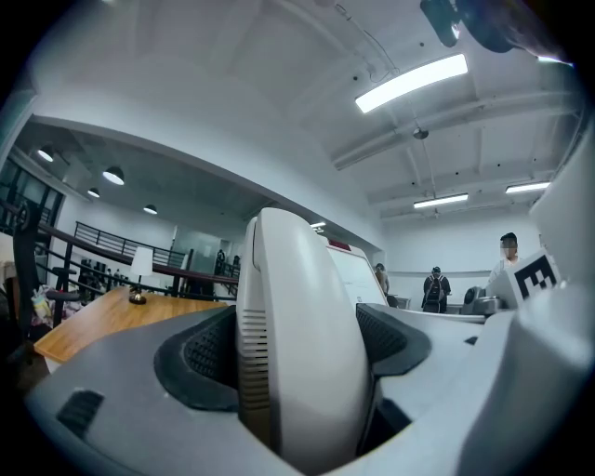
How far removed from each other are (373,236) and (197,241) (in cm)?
765.2

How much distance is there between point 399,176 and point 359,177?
974 mm

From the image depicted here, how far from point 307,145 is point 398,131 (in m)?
1.636

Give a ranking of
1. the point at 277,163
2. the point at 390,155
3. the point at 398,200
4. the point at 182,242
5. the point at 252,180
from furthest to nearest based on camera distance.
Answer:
the point at 182,242, the point at 398,200, the point at 390,155, the point at 277,163, the point at 252,180

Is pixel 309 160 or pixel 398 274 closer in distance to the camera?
pixel 309 160

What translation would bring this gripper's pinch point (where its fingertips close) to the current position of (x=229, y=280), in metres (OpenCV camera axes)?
(-0.766, 0.418, 1.302)

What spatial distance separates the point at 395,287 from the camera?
3.838 metres

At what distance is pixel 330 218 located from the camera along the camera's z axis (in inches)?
101.07

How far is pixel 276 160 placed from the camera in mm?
1951

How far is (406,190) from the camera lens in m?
3.019

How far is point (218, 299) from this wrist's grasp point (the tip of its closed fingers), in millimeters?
1646

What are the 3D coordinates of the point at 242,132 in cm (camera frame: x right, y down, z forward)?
(-78.5, -146.5, 161.6)

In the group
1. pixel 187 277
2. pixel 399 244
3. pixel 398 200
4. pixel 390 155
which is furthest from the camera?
pixel 399 244

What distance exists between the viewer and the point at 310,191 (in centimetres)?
233.0

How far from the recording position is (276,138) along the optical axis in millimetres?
1978

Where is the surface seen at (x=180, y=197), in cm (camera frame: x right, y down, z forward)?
(-530.4, -179.8, 512.9)

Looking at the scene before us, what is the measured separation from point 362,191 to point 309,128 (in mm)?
2165

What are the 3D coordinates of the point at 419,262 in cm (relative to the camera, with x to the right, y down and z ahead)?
(369.4, 77.4, 347.5)

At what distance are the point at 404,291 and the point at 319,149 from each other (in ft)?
15.146

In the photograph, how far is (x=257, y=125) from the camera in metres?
1.765

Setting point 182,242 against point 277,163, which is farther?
point 182,242

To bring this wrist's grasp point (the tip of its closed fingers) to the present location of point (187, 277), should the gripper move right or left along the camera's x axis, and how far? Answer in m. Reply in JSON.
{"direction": "left", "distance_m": 1.105}

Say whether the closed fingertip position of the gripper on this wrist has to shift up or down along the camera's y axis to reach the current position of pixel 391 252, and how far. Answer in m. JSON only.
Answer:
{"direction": "down", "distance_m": 0.451}

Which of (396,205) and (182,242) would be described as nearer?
(396,205)

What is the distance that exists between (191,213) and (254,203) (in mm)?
3217

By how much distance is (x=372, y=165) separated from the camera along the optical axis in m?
2.730

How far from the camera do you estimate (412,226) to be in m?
3.842
